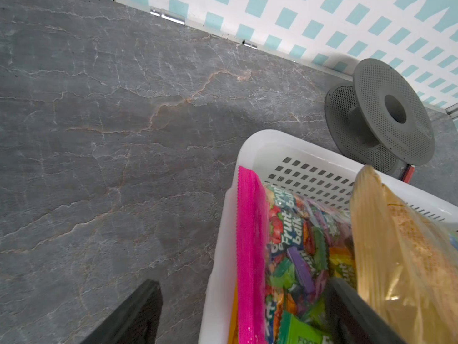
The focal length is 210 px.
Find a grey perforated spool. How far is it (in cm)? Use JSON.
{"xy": [410, 135], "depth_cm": 35.7}
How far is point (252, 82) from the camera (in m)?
0.34
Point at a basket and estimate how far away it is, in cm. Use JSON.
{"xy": [292, 164], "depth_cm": 20.8}
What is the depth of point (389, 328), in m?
0.07
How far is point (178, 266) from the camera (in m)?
0.22
